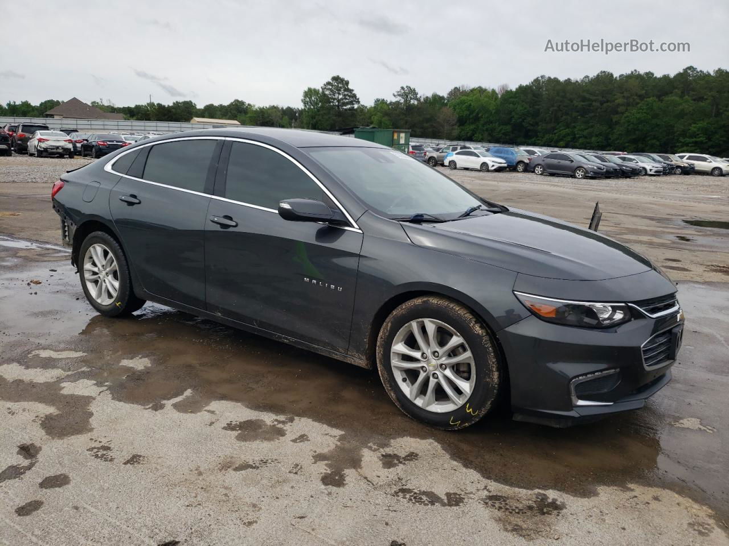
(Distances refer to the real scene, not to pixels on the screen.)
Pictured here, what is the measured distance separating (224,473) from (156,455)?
41 centimetres

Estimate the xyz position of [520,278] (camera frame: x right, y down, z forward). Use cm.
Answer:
(83, 3, 338)

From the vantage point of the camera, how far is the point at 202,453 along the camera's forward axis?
3.32 meters

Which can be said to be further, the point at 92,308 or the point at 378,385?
the point at 92,308

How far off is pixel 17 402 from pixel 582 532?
3.24m

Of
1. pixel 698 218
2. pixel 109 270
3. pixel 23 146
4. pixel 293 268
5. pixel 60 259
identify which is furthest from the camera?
pixel 23 146

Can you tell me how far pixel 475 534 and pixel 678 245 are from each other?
10.2 m

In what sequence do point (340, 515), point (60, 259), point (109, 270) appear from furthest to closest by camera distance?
point (60, 259) → point (109, 270) → point (340, 515)

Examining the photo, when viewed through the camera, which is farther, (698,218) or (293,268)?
(698,218)

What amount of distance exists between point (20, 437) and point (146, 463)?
30.5 inches

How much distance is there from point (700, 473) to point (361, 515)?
72.1 inches

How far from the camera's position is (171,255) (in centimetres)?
482

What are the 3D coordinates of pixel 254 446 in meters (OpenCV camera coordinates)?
(-0.59, 0.93, 3.40)

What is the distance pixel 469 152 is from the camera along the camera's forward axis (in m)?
42.1

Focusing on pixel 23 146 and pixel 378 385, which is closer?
pixel 378 385

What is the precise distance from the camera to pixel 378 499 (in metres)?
2.95

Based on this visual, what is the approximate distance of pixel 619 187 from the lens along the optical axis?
99.3 feet

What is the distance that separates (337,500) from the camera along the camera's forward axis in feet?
9.61

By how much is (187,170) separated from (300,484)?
279 cm

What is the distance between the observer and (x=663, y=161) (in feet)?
159

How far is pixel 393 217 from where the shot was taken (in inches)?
156

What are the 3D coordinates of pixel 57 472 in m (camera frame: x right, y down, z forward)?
(-1.48, 0.97, 3.08)

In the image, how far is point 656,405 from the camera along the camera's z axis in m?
4.17
